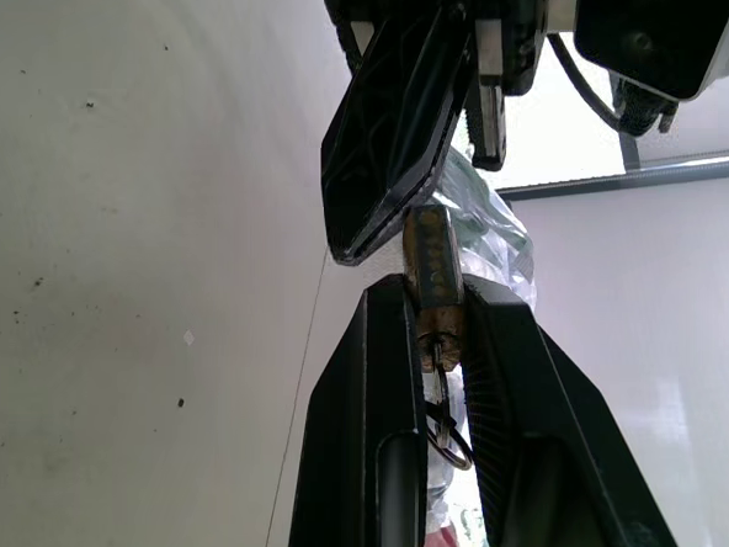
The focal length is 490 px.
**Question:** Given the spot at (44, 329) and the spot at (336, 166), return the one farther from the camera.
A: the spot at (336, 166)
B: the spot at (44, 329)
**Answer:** B

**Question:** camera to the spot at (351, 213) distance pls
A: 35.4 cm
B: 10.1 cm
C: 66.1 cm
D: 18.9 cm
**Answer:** B

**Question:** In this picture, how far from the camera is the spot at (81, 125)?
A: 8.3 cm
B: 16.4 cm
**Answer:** B

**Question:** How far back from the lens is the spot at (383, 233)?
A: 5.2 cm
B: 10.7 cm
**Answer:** B

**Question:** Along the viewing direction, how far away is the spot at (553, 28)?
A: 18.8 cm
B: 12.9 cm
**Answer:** B

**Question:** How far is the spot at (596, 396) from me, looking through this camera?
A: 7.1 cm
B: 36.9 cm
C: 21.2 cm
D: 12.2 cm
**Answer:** A

